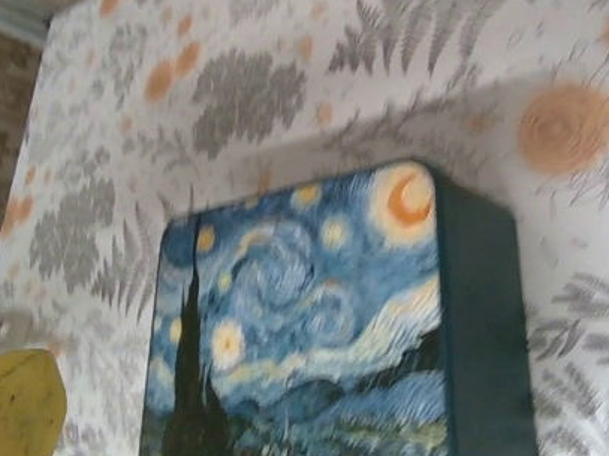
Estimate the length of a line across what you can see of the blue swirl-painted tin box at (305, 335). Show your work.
True size ≈ 18.3 cm
Opposite edges: (151, 335), (524, 335)
Size in pixels = 524 − 151 = 373 px
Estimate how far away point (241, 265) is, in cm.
27.2
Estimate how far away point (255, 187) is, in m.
0.396
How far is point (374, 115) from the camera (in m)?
0.347
